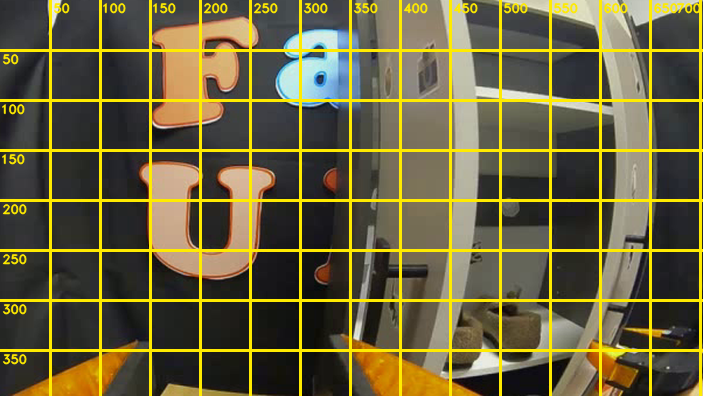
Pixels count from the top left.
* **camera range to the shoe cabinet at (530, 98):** 492 millimeters
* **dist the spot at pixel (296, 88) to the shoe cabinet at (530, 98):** 514 millimeters
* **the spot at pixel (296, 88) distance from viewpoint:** 800 millimeters
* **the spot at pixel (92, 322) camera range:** 696 millimeters
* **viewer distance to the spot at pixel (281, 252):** 793 millimeters
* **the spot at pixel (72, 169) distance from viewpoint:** 704 millimeters
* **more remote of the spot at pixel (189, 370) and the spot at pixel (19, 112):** the spot at pixel (189, 370)
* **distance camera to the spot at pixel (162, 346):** 764 millimeters
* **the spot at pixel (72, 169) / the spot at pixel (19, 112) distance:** 215 millimeters
